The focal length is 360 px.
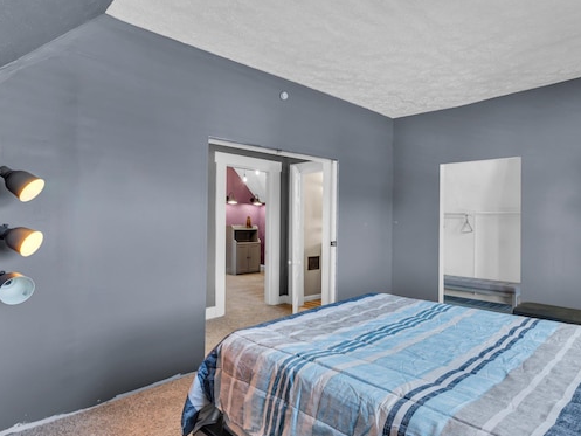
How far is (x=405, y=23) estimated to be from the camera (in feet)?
7.95

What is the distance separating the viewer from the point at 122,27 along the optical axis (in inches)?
99.4

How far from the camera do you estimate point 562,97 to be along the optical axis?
3.28 metres

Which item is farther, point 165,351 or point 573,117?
point 573,117

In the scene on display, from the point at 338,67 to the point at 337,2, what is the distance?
937mm

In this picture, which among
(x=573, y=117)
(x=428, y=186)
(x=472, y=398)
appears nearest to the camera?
(x=472, y=398)

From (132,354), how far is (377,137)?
3.45 meters

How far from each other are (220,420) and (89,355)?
118 centimetres

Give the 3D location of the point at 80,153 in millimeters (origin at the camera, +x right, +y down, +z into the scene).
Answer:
(-1314, -401, 2361)

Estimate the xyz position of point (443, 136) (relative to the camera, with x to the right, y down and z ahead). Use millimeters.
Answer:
(1789, -951, 4128)

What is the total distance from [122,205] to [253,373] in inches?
63.2

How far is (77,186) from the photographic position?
2351 mm

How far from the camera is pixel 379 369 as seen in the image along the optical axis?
1.31 meters

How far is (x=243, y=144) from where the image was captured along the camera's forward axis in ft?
10.4

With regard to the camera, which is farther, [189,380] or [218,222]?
[218,222]

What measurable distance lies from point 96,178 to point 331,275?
2.49m

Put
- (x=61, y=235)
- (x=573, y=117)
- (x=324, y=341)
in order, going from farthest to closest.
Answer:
(x=573, y=117) → (x=61, y=235) → (x=324, y=341)

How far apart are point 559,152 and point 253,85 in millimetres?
2921

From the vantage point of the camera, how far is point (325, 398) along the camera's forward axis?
1.22 m

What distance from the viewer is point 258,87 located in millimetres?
3264

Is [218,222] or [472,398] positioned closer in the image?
[472,398]

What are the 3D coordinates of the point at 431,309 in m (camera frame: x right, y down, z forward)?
(0.90, 0.58, 2.23)

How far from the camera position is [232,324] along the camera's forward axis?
4.33 meters
